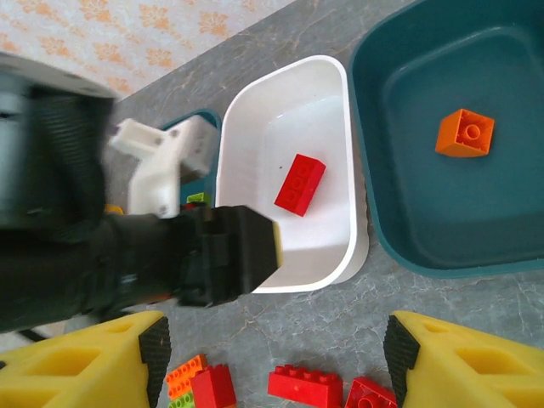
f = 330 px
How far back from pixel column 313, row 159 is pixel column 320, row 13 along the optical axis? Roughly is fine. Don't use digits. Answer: Ninety-three millimetres
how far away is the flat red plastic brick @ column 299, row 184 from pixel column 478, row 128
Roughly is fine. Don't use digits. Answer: One hundred seventy-five millimetres
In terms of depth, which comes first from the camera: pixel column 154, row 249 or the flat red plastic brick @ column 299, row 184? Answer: Pixel column 154, row 249
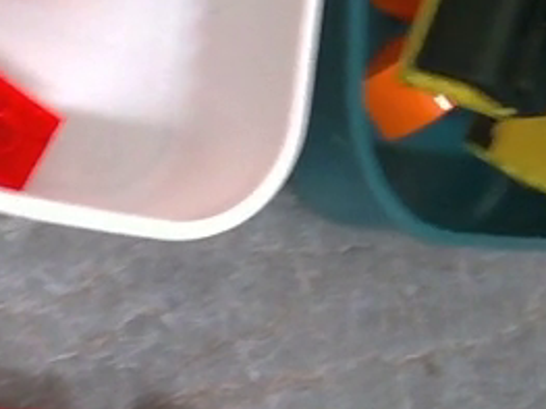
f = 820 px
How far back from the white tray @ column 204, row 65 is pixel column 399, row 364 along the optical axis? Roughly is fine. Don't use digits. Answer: Fifty-nine millimetres
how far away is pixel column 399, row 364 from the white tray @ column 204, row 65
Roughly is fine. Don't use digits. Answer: One hundred sixty-seven millimetres
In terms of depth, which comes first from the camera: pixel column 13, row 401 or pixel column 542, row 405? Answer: Pixel column 13, row 401
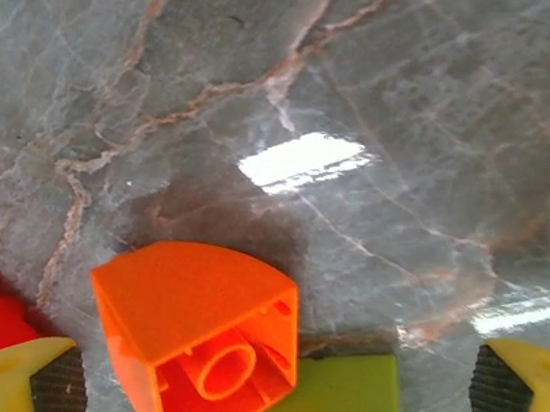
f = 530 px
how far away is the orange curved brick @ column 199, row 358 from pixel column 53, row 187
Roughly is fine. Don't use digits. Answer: Forty-seven millimetres
